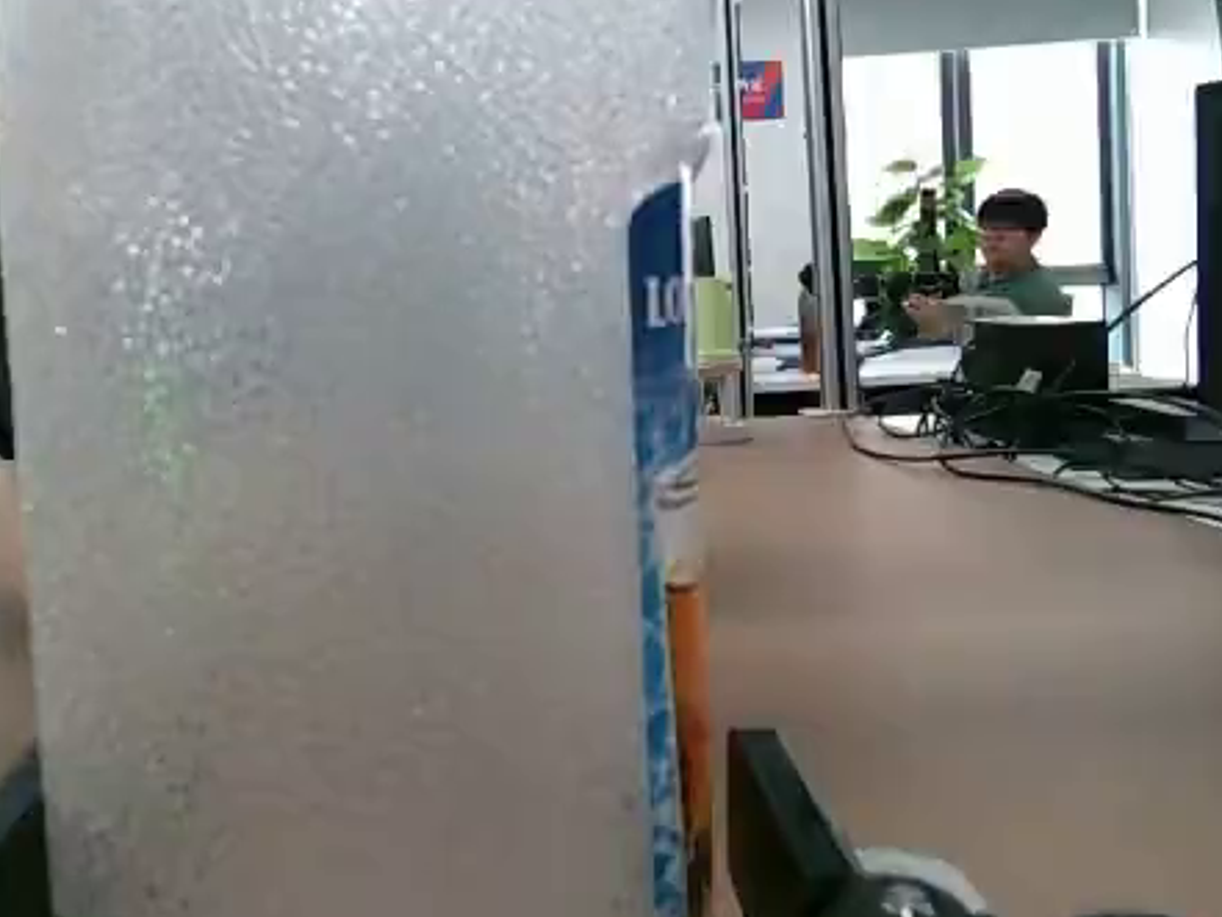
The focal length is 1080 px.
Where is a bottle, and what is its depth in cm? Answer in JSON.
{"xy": [350, 20], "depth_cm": 10.2}
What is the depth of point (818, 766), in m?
0.37
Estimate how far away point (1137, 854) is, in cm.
29.8
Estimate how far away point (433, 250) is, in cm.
10.4
